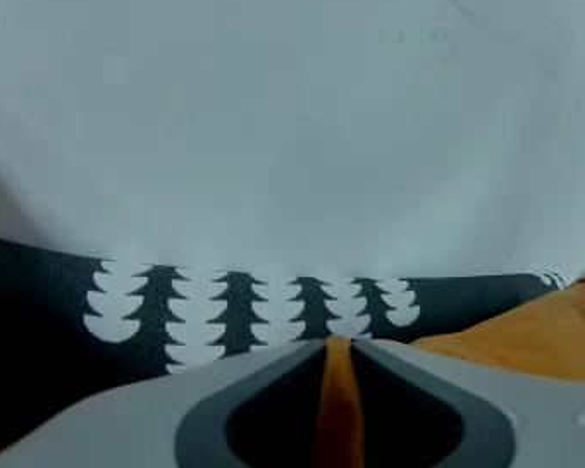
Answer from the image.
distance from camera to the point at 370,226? It's 258 millimeters away.
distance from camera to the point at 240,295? It's 238 millimeters away.
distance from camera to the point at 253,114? It's 187 millimeters away.
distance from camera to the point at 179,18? It's 143 millimeters away.
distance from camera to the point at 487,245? It's 312 millimeters away.
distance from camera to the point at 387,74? It's 178 millimeters away.
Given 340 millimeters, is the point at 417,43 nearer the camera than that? yes
